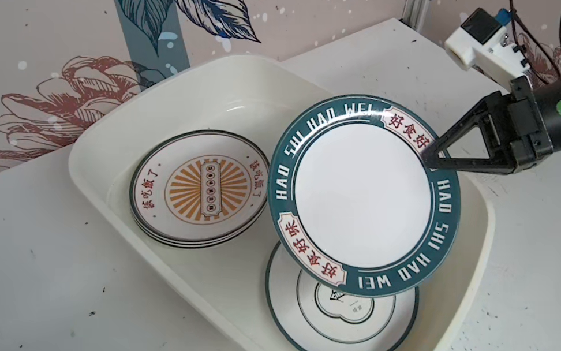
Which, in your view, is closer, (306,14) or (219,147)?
(219,147)

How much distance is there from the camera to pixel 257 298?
0.465 meters

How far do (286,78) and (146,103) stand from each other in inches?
7.98

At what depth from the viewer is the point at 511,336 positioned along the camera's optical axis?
43.4 cm

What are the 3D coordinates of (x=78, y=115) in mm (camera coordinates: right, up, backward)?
(-293, 85, -618)

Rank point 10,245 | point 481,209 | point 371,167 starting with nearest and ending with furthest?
point 371,167
point 481,209
point 10,245

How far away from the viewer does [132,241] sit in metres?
0.410

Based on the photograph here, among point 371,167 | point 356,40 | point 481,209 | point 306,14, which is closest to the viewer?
point 371,167

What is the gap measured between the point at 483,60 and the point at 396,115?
94 mm

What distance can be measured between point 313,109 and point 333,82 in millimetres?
383

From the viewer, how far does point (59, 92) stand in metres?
0.583

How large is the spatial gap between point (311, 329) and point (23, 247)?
0.355 metres

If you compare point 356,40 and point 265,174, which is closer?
point 265,174

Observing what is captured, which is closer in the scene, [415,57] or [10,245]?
[10,245]

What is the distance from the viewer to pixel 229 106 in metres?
0.645

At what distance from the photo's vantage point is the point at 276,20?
28.62 inches

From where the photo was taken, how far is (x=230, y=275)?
48.3 cm

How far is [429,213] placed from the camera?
0.357m

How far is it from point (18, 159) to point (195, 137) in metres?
0.247

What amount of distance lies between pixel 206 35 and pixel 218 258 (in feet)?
1.180

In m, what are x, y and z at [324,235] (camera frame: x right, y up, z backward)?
(0.041, -0.049, -0.349)

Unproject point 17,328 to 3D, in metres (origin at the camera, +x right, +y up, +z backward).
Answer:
(-0.269, -0.148, -0.450)

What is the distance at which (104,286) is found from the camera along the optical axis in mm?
480
